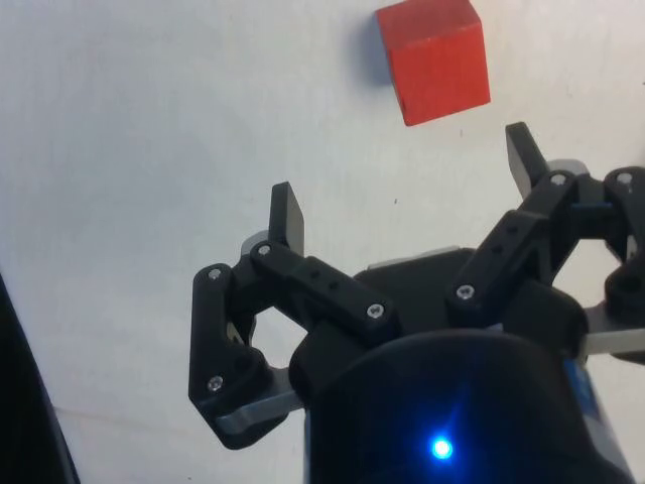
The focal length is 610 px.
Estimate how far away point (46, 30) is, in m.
0.350
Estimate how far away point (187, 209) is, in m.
0.445
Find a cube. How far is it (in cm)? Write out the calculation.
Position in the image: (432, 58)
Edges: (390, 67), (484, 44)
Apparent size = √((484 - 390)² + (67 - 44)²) = 97 px
Physical size ≈ 4.9 cm
Distance = focal length × physical size / apparent size = 610 × 4.9 / 97 = 30.8 cm
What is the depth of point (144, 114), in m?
0.390
